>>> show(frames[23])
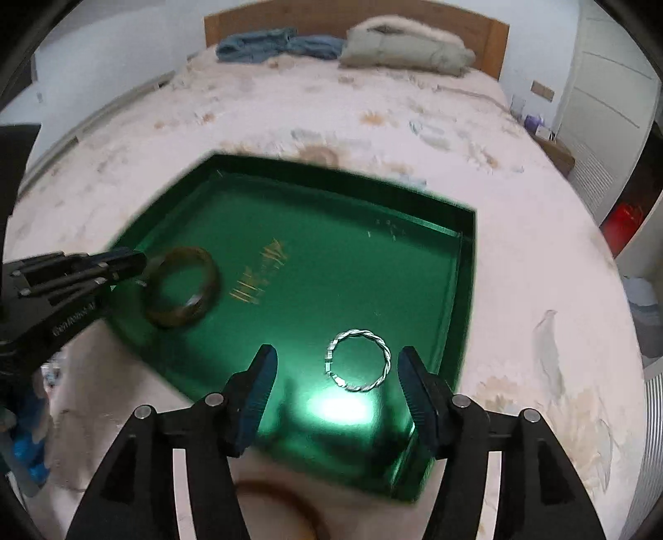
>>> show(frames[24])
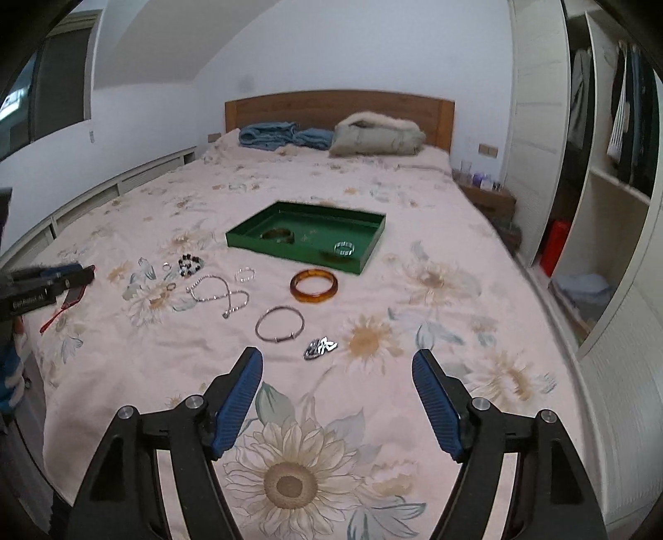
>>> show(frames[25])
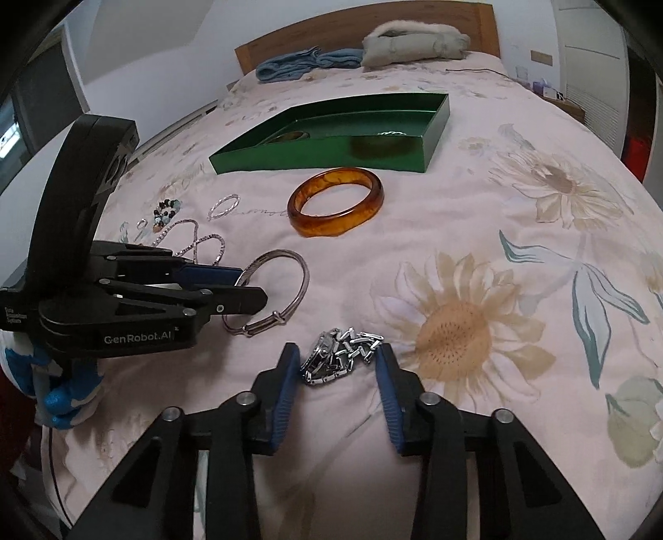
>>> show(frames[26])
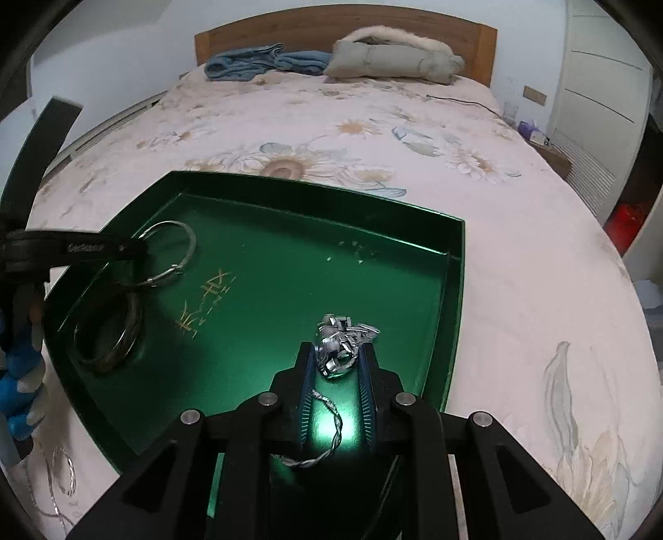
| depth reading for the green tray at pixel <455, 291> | 0.127 m. |
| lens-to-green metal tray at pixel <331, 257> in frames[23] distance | 0.201 m. |
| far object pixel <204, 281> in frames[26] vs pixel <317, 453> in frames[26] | Pixel <204, 281> in frames[26]. |
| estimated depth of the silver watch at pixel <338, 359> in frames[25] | 0.110 m. |
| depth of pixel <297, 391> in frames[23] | 0.141 m. |
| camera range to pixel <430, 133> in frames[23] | 0.372 m. |
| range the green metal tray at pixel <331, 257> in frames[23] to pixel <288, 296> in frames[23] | 0.047 m. |
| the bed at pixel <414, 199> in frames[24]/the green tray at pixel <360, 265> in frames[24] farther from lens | The bed. |
